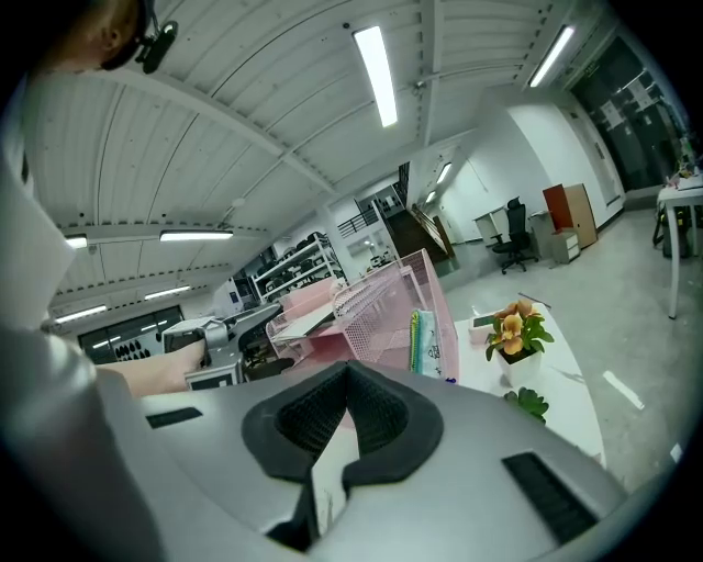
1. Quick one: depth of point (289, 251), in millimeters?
About 3431 mm.
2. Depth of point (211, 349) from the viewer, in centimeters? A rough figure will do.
Roughly 16 cm.
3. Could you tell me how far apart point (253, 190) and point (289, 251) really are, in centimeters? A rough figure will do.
The distance is about 146 cm.
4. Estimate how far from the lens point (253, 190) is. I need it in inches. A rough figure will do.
About 90 in.
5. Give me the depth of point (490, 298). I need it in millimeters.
It's 1955 mm away.
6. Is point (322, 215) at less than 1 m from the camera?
no
